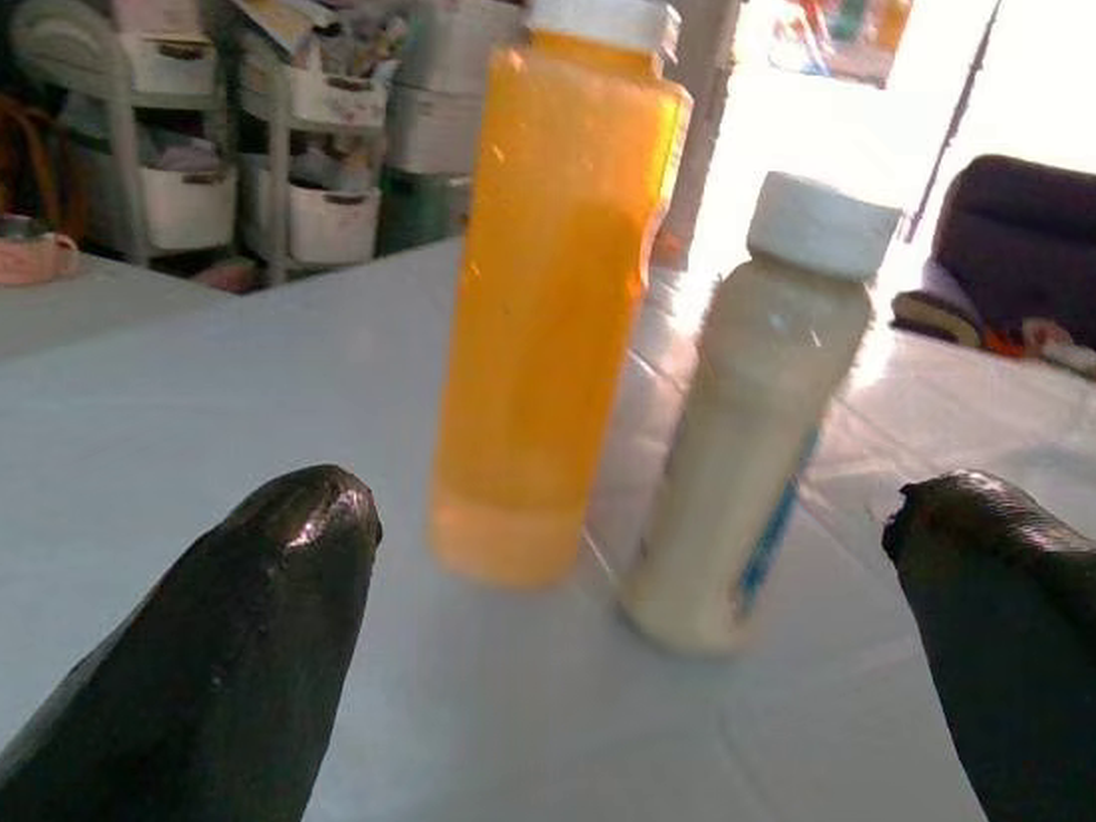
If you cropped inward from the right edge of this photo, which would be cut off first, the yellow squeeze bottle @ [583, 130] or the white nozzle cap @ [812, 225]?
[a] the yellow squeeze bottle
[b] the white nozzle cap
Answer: [b]
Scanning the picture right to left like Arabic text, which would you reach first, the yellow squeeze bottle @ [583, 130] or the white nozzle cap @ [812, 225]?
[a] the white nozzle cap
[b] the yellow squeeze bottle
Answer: [a]
